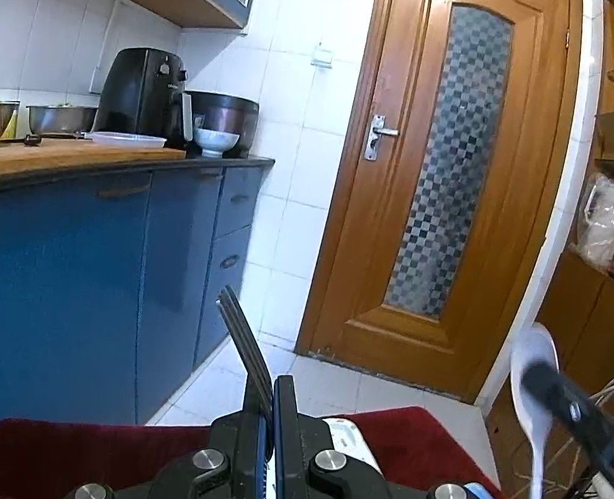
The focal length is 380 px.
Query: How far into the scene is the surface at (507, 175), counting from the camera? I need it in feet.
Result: It's roughly 4.4 ft from the lens.
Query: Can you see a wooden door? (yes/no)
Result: Yes
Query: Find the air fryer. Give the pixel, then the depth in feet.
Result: (144, 92), 3.0 ft
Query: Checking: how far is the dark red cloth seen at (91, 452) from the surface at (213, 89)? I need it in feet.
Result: About 4.9 ft.
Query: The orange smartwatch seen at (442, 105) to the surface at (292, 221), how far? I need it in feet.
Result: I don't see any orange smartwatch in this image.
